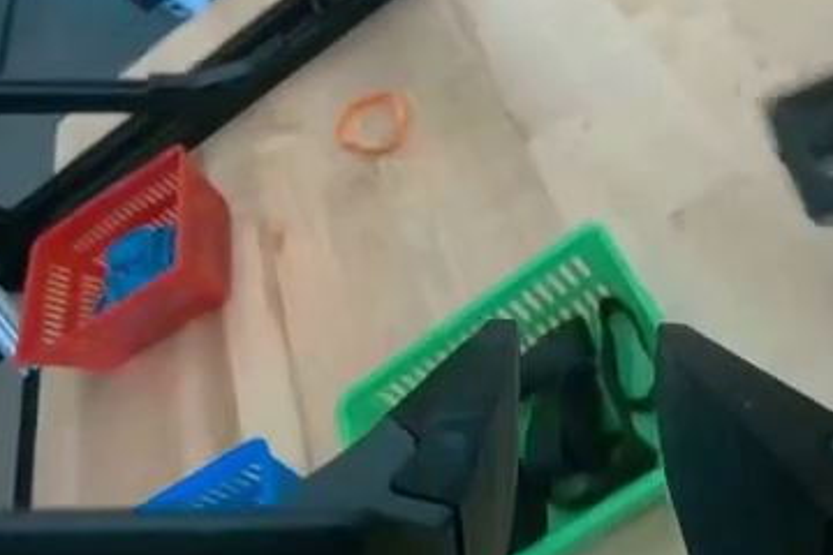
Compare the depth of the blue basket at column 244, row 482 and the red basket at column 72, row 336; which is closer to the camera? blue basket
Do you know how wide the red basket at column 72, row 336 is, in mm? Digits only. 161
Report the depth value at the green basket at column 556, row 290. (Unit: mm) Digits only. 346
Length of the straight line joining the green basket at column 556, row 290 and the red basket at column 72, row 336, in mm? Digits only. 337
